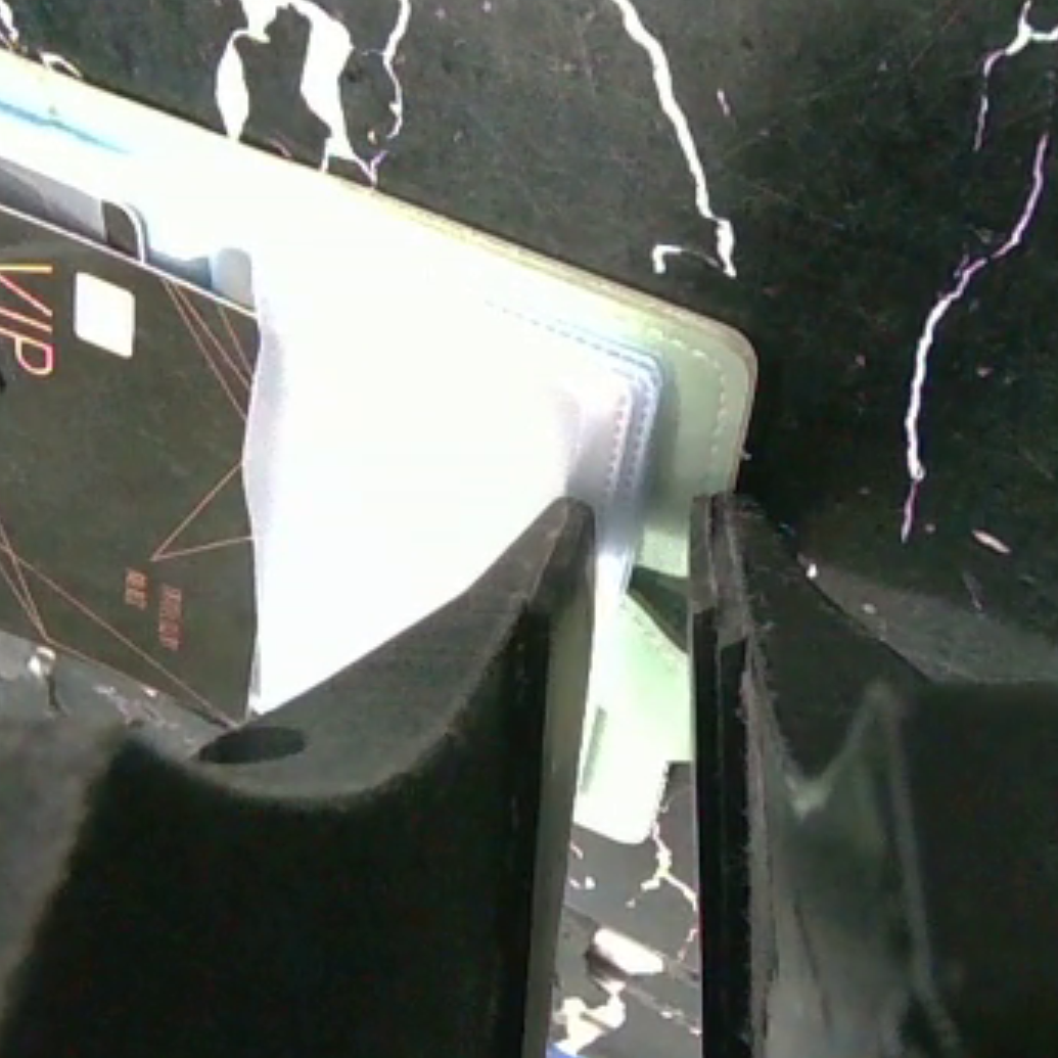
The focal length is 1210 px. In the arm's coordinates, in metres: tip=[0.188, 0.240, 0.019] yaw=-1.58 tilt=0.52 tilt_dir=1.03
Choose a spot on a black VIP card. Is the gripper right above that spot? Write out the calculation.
Black VIP card: at (102, 544)
Where the gripper would land: (651, 502)
Error right in the picture: about -0.091 m
Error up in the picture: about -0.032 m
Picture right, in the arm's axes = (cos(yaw), sin(yaw)) = (cos(-1.58), sin(-1.58)) = (-0.009, -1.000)
Picture up, in the arm's axes = (-sin(yaw), cos(yaw)) = (1.000, -0.009)
Move = error right * picture right + error up * picture up = -0.091 * (-0.009, -1.000) + (-0.032) * (1.000, -0.009) = (-0.031, 0.091) m
Target = tip + move = (0.188, 0.240) + (-0.031, 0.091) = (0.157, 0.331) m
Length of the move = sqrt((-0.031)^2 + 0.091^2) = 0.096 m
Lined up (within 0.02 m)? 0.096 >= 0.02, so no
